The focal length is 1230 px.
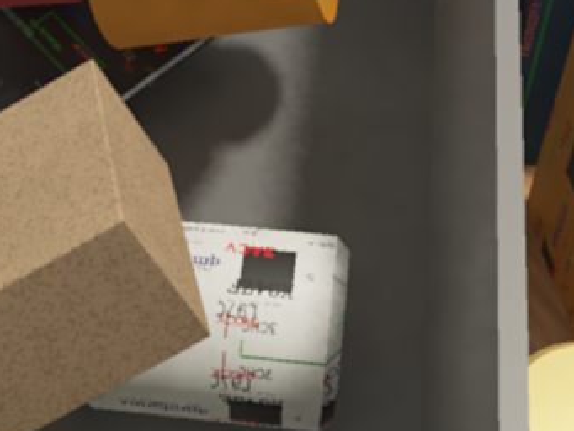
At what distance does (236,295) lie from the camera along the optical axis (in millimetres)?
511

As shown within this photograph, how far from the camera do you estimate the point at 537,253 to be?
64.0 cm

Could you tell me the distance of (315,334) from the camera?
507 mm

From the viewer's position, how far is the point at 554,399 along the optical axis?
1.462 ft

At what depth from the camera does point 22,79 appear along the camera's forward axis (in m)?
0.649

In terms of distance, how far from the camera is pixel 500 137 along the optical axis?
1.286 ft

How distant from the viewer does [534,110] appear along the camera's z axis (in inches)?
25.33
